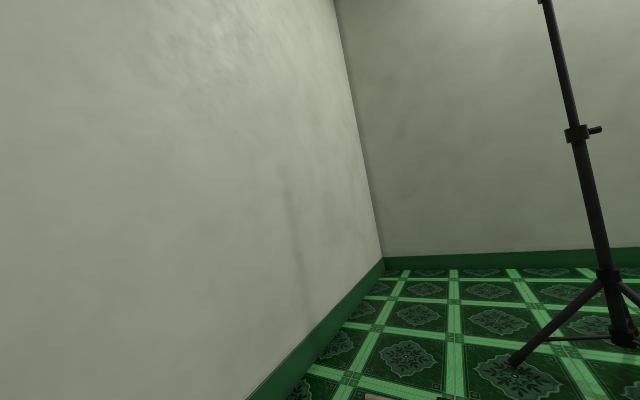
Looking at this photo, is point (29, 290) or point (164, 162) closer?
point (29, 290)

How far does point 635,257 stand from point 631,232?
11.9 centimetres

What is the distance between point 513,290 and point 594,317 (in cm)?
28.5

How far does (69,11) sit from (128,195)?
0.356 m

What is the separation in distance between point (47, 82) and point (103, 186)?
0.188 meters

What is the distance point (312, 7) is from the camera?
1405 mm

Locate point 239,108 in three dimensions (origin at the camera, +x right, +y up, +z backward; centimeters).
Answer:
(-26.5, 30.1, -74.2)

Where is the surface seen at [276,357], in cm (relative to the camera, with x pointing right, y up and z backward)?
(-13.4, -48.5, -69.4)

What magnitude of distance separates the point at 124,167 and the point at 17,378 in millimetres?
342

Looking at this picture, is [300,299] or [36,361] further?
[300,299]

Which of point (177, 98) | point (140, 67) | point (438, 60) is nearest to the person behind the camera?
point (140, 67)

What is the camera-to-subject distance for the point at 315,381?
734 millimetres

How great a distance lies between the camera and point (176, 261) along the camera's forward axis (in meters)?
0.503

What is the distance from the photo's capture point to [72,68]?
16.20 inches

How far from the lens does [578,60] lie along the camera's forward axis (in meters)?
1.138

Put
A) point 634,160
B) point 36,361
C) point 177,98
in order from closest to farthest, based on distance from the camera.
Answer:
point 36,361, point 177,98, point 634,160

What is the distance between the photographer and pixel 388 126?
1.629 m

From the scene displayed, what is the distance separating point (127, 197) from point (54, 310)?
0.204 m

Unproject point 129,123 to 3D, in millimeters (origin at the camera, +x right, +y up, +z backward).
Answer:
(-400, 160, -472)

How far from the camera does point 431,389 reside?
628 millimetres

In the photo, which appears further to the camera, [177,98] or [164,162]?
[177,98]

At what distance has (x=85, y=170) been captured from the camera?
1.322 feet

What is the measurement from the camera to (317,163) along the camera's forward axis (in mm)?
1119
